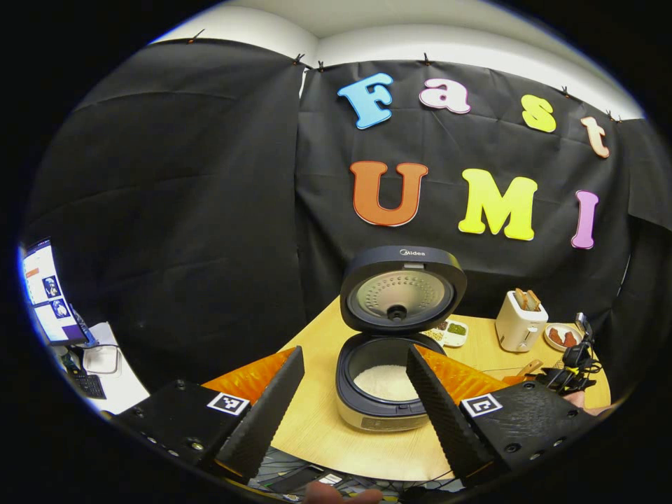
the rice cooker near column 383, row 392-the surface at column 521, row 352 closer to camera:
rice cooker near column 383, row 392
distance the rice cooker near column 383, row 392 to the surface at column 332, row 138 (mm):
1060
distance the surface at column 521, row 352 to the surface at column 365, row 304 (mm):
571
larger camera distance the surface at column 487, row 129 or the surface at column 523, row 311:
surface at column 487, row 129
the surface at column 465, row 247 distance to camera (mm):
801
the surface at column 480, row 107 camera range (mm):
609
